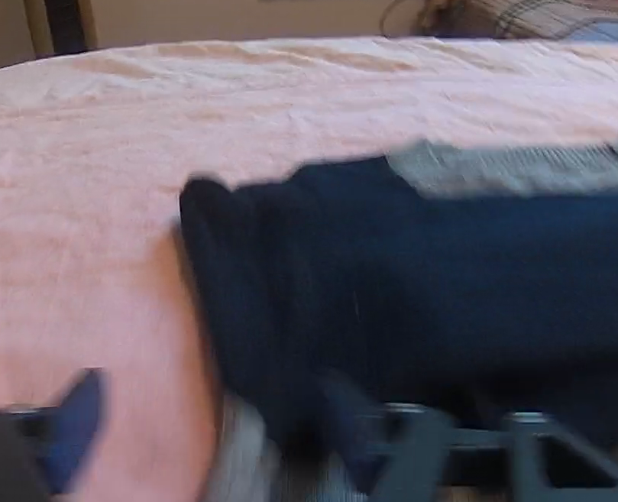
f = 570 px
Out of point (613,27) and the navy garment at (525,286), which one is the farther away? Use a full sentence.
Given point (613,27) and the navy garment at (525,286), the farther one from the lens is point (613,27).
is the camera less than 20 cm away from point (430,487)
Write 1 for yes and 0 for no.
1
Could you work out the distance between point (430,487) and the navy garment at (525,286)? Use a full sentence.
Measured in 3D, the distance from point (430,487) to the navy garment at (525,286) is 13.4 cm.
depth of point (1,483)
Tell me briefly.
Point (1,483) appears at a camera distance of 6.7 cm.
